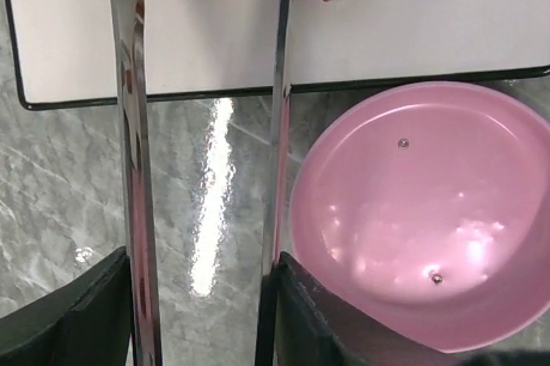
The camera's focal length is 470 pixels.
Compared with the jaws, is the shallow round pink dish at pixel (441, 200) on the left or the right?
Right.
Sighting down the gripper, is the plate at pixel (462, 0) within 4 cm of that line? Reply YES or NO.
NO.
How far does the hand need to go straight ahead to be even with the plate at pixel (462, 0)?
8.4 cm.
How far should the end effector advance along its axis to be level with the shallow round pink dish at pixel (441, 200)?
5.3 cm.
